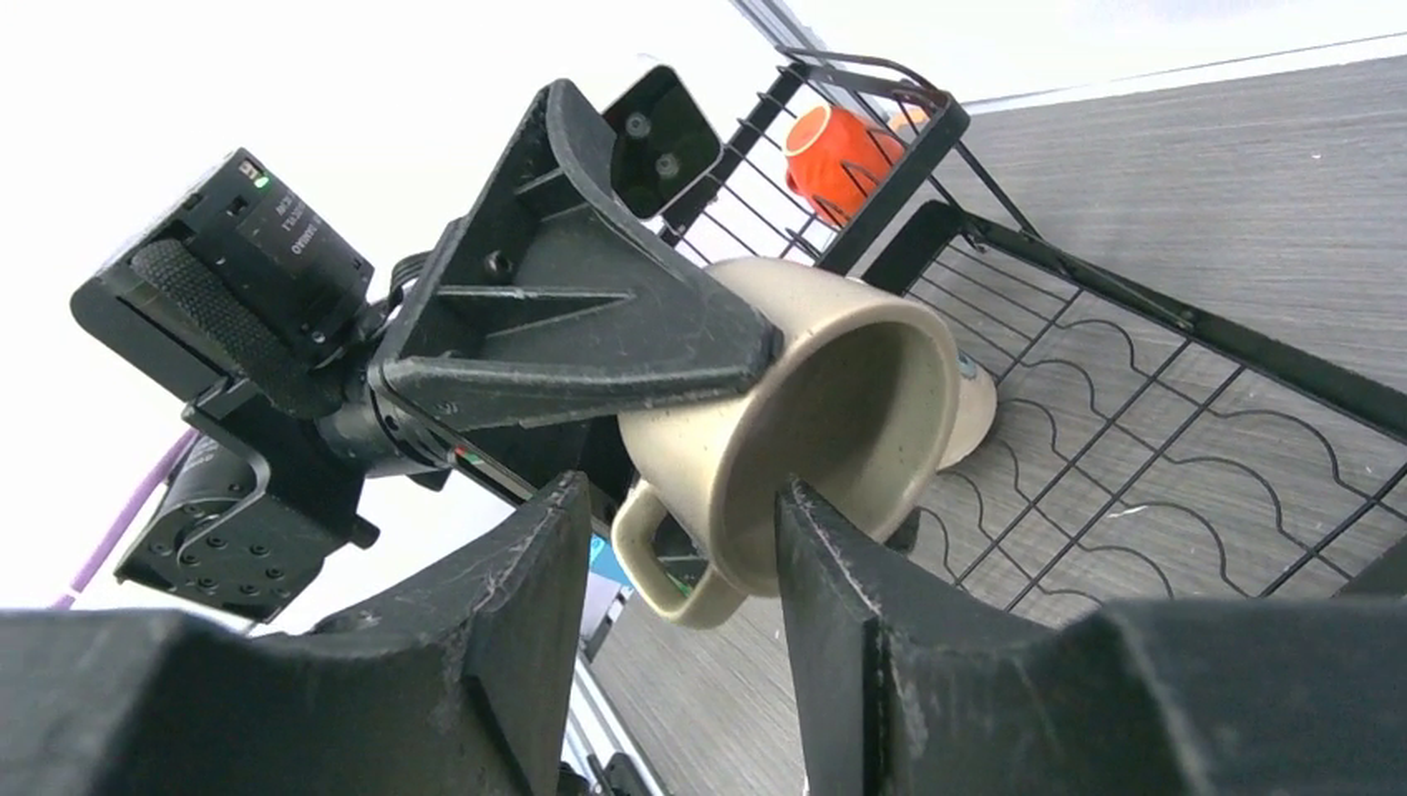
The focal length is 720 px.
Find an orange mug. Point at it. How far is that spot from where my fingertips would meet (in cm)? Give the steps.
Where the fingertips would meet: pixel (680, 494), depth ≈ 14.9 cm
Orange mug: pixel (842, 153), depth ≈ 42.3 cm
Ahead = object depth - fingertip depth = 42.3 - 14.9 = 27.4 cm
Right of the fingertips ≈ 9.0 cm
Down from the fingertips ≈ -16.8 cm
Distance = √(ahead² + right² + down²) = √(27.4² + 9.0² + (-16.8)²) = 33.4 cm
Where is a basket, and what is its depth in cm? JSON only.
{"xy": [1185, 471], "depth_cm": 40.6}
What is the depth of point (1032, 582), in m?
0.44
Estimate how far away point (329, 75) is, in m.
0.62
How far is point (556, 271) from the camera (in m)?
0.17
